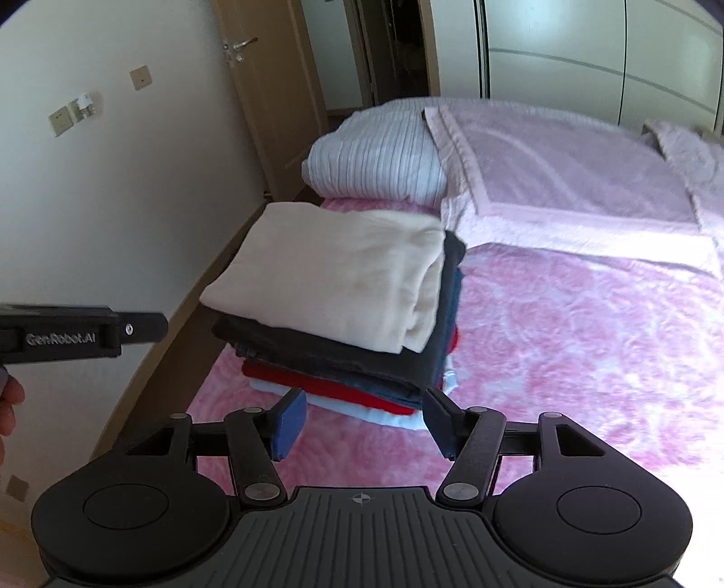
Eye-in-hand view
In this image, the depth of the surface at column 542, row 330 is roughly 506 mm.
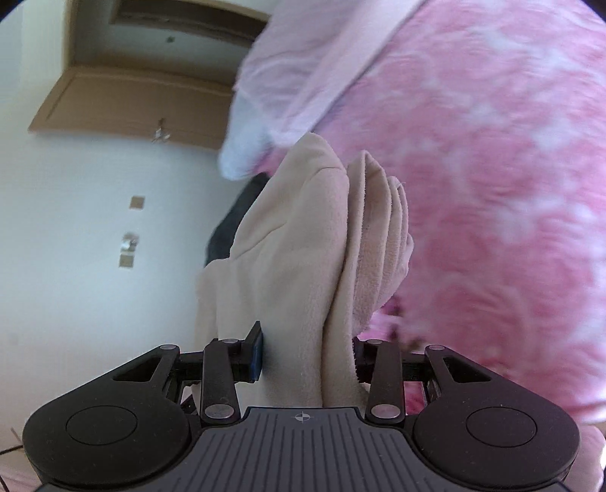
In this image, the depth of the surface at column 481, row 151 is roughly 328 mm.
